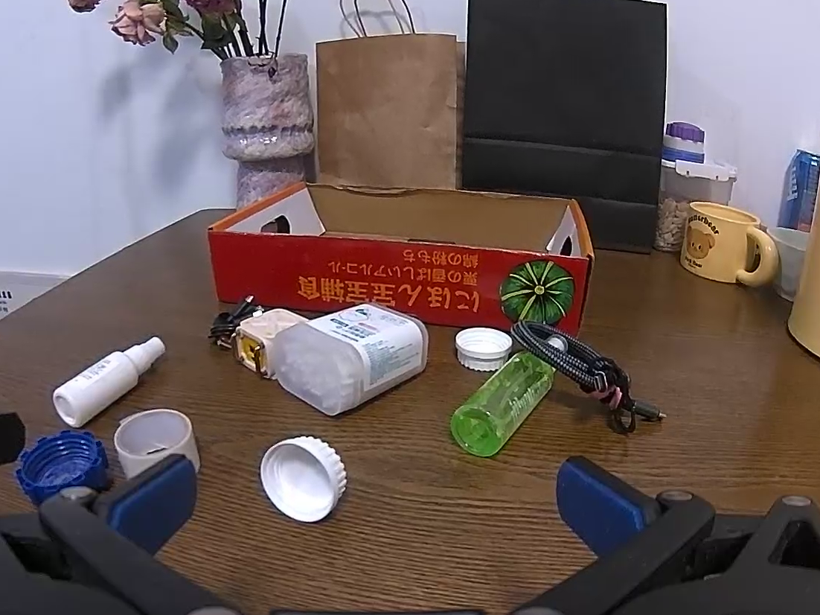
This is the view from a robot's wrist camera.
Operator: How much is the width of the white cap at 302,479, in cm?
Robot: about 4.2cm
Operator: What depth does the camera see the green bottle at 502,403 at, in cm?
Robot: about 30.1cm
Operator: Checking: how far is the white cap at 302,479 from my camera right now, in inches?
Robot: about 10.4in
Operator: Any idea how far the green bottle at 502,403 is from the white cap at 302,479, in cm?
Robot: about 11.7cm
